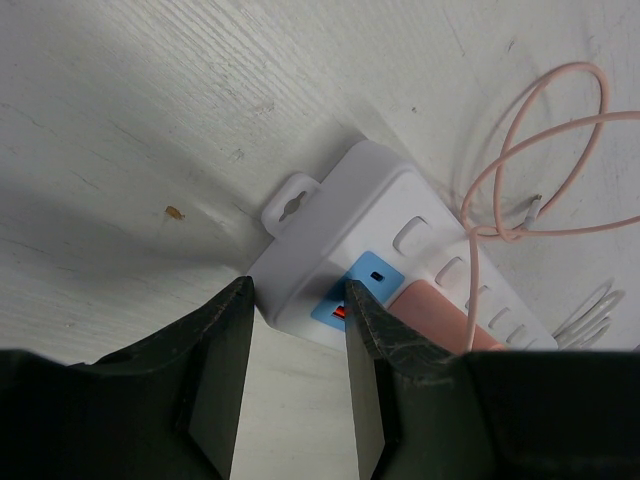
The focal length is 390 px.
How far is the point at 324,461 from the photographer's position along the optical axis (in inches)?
12.05

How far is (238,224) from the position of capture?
148 millimetres

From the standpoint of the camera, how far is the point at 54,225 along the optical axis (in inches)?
4.61

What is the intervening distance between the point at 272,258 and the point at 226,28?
0.077 m

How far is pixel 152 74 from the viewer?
0.354 feet

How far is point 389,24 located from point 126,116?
0.298ft

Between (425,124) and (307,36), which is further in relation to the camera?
(425,124)

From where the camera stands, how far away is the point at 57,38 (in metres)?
0.094

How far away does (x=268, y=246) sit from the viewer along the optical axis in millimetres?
160

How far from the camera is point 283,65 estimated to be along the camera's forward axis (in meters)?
0.124

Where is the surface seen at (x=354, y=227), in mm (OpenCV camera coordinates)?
(14, -6, 134)

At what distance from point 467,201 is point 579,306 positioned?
291mm

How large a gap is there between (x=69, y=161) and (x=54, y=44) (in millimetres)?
30

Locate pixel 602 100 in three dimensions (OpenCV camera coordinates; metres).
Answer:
(0.163, -0.080, 0.218)

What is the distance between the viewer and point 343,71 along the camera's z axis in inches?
5.30

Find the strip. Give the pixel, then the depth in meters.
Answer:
[370, 215], 0.135 meters

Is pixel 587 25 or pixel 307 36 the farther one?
pixel 587 25

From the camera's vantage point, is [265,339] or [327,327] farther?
[265,339]
